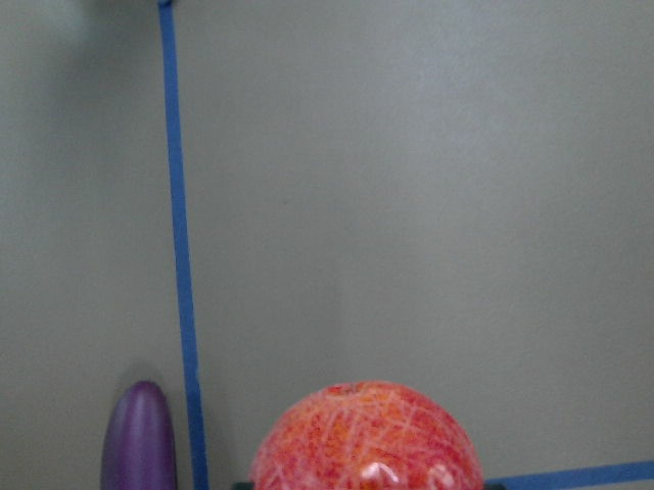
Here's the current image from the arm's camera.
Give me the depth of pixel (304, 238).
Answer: 314 mm
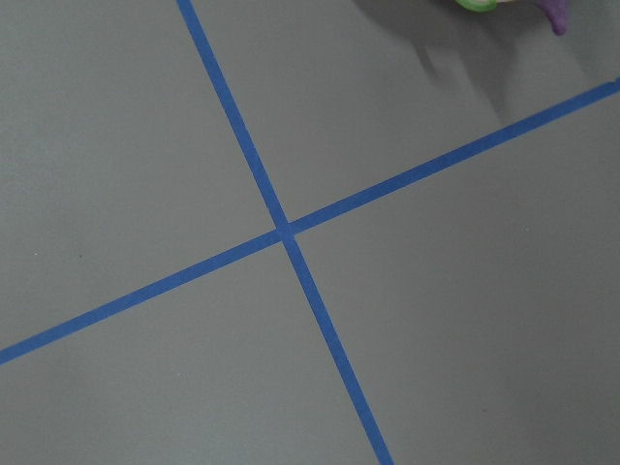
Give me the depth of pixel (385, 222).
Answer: 341 mm
